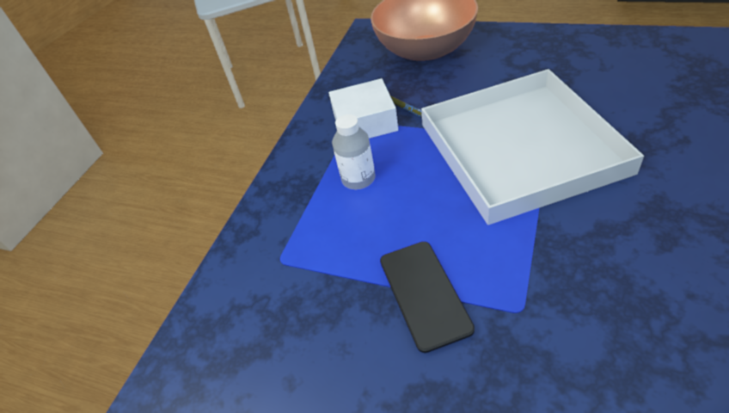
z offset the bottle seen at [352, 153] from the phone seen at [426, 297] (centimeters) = 9.7
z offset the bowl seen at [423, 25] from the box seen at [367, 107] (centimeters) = 21.7
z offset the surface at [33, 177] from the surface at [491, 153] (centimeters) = 117.5
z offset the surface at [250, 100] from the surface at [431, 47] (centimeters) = 146.4
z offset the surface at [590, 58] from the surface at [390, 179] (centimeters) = 13.4
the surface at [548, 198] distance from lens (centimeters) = 66.3
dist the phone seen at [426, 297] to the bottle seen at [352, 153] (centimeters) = 22.4
